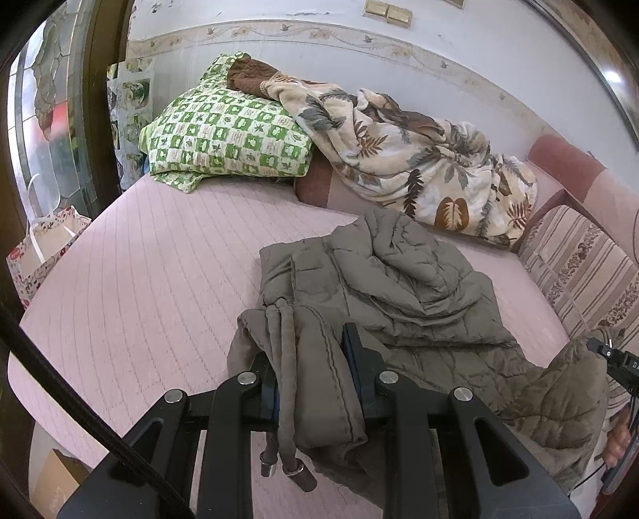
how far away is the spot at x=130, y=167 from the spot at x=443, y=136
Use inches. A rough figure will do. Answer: 45 inches
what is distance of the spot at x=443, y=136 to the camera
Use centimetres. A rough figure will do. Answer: 65 centimetres
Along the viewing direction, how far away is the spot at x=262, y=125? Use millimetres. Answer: 519 millimetres
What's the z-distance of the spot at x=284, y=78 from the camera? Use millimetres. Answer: 579 millimetres
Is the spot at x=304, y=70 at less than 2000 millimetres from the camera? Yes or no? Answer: yes
